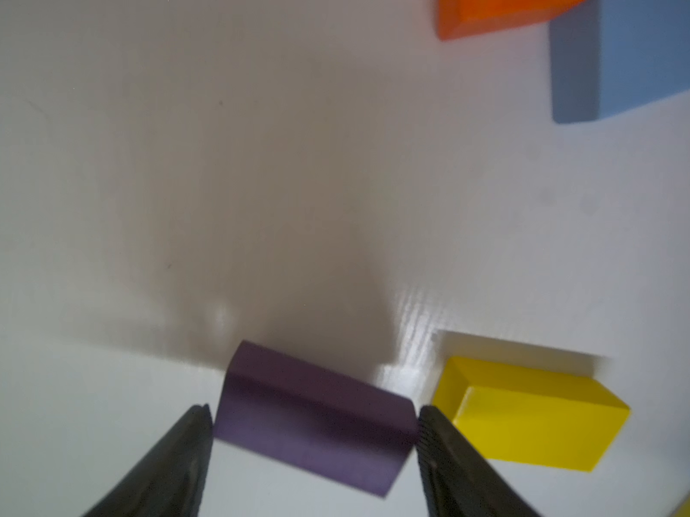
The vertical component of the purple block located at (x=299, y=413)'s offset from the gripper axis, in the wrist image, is 10 mm up.
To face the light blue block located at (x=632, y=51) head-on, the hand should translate 72 mm to the right and 98 mm up.
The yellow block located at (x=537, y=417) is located 77 mm from the end effector's fingertips.
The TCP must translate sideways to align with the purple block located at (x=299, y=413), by 5 mm to the left.
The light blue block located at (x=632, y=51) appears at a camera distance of 65 mm.
